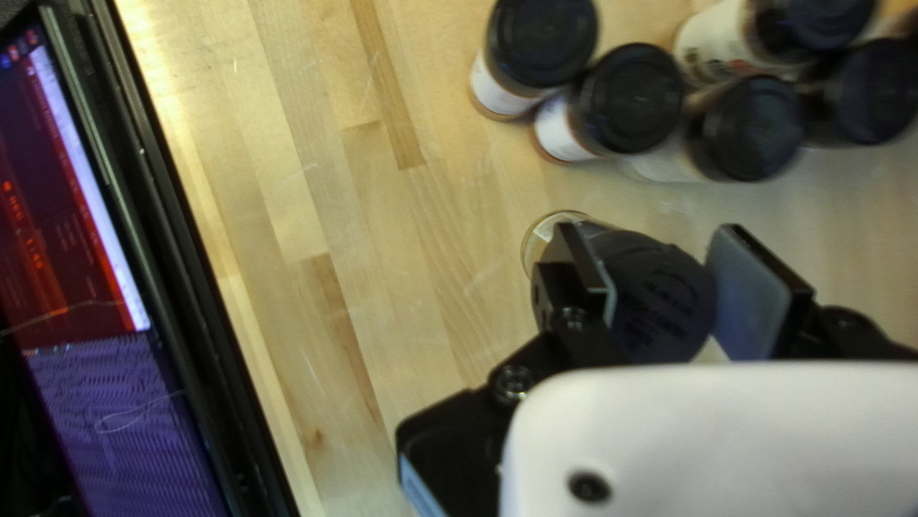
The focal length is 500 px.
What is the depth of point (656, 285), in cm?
15.3
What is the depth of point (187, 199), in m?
0.304
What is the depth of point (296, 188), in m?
0.307
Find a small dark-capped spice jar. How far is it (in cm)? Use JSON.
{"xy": [610, 117], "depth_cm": 20.5}
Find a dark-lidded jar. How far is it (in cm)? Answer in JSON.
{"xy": [734, 142], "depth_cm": 21.1}
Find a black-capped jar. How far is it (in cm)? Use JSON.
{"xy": [858, 88], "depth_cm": 20.9}
